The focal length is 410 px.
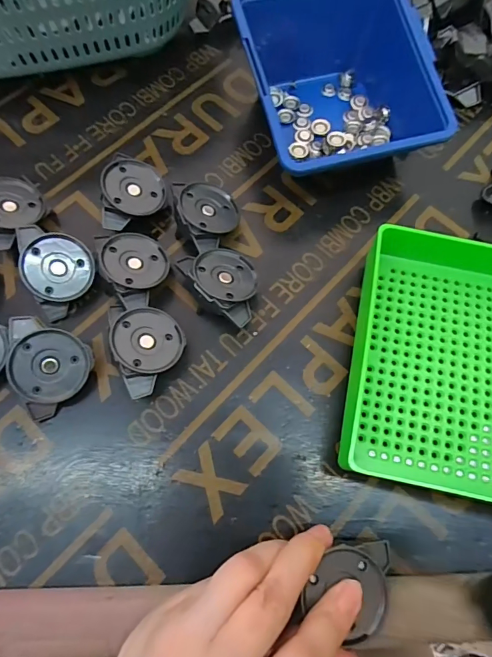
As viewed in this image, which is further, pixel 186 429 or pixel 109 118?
pixel 109 118

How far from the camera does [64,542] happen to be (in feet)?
0.739

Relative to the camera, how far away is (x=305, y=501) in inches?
9.25

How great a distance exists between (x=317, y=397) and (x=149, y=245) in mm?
147

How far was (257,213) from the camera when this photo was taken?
0.298 meters

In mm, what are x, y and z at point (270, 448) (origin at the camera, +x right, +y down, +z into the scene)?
(15, 72, 245)

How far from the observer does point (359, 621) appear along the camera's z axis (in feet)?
0.646

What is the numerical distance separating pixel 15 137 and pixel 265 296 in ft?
0.763

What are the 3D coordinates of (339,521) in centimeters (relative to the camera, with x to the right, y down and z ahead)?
(5.3, 10.9, 23.1)

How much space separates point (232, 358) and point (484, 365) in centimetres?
15.4

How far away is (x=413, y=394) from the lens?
0.798 ft

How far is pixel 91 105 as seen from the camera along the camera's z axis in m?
0.330

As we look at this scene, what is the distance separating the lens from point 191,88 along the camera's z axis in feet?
1.106

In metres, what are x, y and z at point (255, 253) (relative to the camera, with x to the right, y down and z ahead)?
(0.007, -0.053, 0.287)

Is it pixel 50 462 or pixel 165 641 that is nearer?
pixel 165 641

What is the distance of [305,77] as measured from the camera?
340 millimetres

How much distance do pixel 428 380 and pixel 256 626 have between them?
0.523 feet

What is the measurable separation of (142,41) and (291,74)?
4.77 inches

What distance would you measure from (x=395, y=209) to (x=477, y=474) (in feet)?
0.606

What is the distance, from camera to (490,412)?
0.240 meters

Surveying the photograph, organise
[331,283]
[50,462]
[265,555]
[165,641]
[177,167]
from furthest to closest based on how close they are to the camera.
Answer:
[177,167]
[331,283]
[50,462]
[265,555]
[165,641]

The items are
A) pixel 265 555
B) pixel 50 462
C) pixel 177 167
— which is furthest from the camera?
pixel 177 167

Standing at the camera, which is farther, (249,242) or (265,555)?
(249,242)
